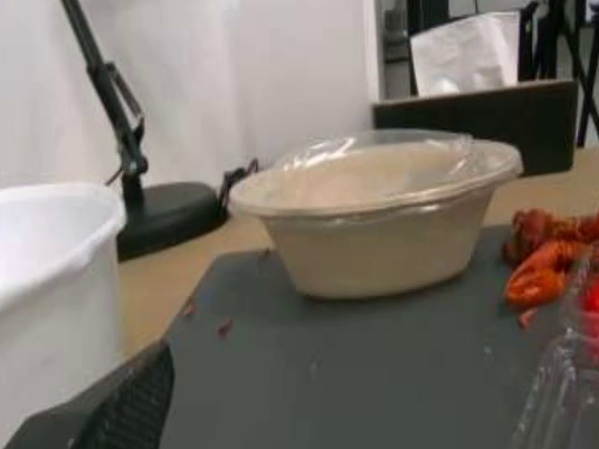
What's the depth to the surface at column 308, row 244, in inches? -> The estimated depth of the surface at column 308, row 244 from the camera is 14.0 inches.
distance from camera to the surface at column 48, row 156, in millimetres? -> The surface at column 48, row 156 sits 782 millimetres from the camera.
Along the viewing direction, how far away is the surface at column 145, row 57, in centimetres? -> In camera coordinates, the surface at column 145, row 57 has a depth of 73.2 centimetres.
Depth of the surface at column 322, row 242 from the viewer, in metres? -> In this image, the depth of the surface at column 322, row 242 is roughly 0.353 metres.
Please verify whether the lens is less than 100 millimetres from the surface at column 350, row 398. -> no
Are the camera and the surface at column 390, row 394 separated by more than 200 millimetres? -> yes
